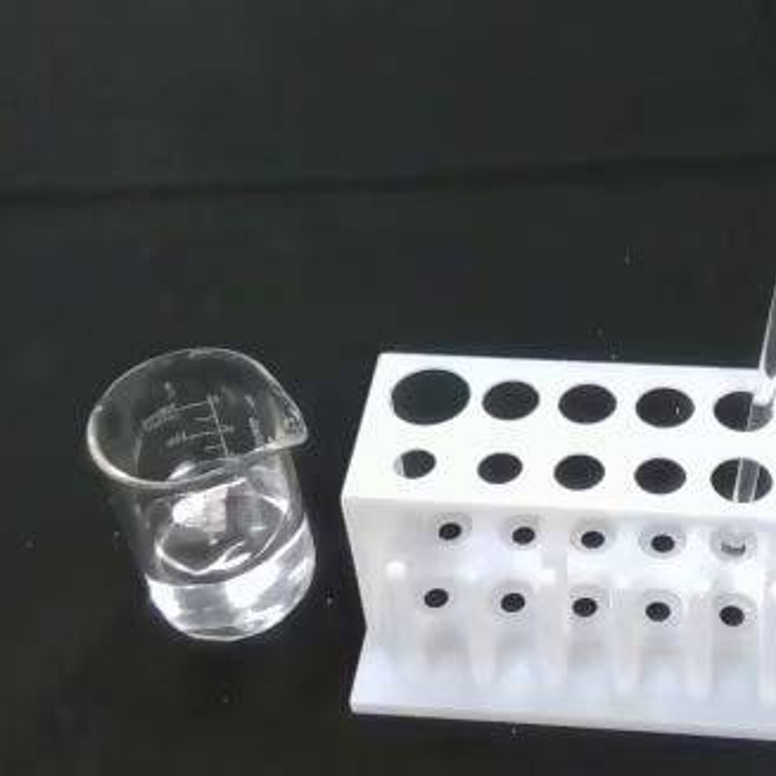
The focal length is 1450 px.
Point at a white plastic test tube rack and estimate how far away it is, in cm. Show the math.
Position in the image: (563, 568)
Edges: (660, 730), (685, 370)
Apparent size = √((685 - 660)² + (730 - 370)²) = 361 px
Physical size ≈ 13.1 cm
Depth = focal length × physical size / apparent size = 1450 × 13.1 / 361 = 52.6 cm
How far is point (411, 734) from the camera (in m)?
0.533
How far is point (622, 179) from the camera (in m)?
0.766
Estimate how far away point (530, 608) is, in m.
0.525
